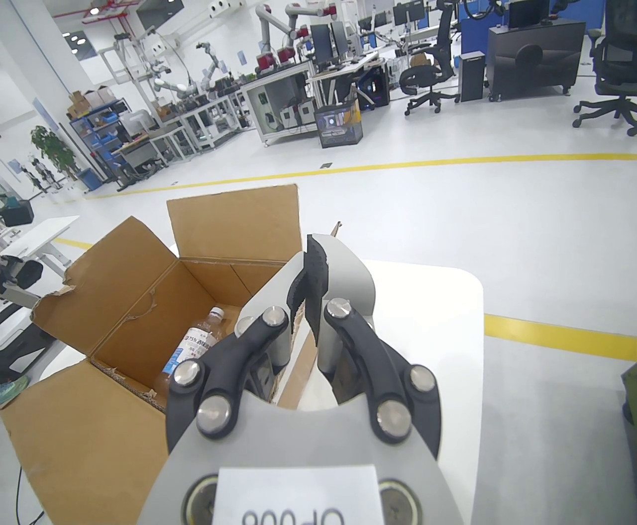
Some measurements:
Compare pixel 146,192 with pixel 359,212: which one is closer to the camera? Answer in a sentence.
Pixel 359,212 is closer to the camera.
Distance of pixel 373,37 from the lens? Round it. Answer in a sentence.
The depth is 4.2 m.
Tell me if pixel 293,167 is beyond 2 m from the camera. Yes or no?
Yes.
